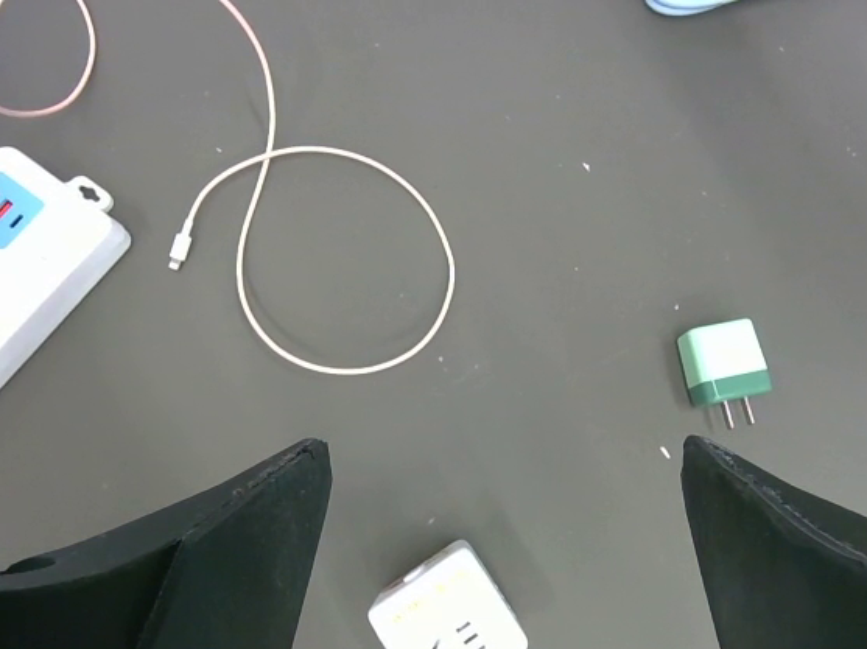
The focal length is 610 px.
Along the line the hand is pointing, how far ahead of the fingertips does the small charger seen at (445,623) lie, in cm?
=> around 1.1 cm
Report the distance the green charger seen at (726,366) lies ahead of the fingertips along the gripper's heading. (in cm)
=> around 14.6 cm
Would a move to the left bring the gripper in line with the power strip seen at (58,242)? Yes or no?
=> yes
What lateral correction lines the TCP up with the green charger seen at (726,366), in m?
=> 0.126 m to the right
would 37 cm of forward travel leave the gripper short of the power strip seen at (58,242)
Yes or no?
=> no
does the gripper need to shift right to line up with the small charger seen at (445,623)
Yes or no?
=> no
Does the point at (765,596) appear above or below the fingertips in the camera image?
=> below
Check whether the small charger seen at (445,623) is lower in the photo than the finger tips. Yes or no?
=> yes
